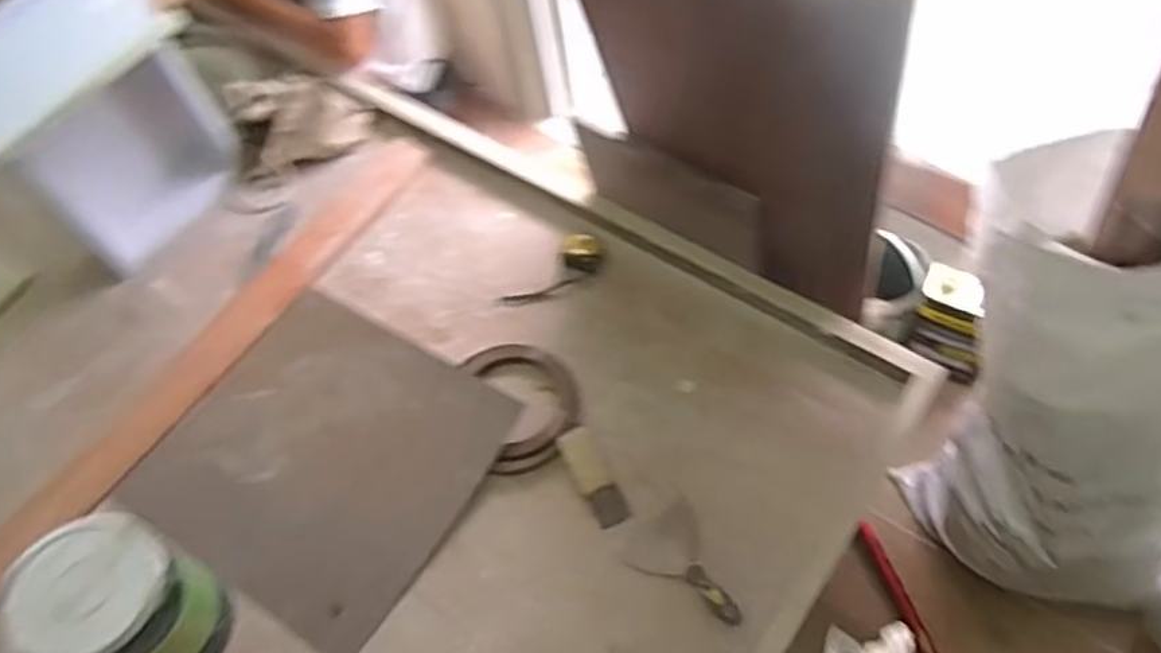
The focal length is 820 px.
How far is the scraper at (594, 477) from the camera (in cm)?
127.5
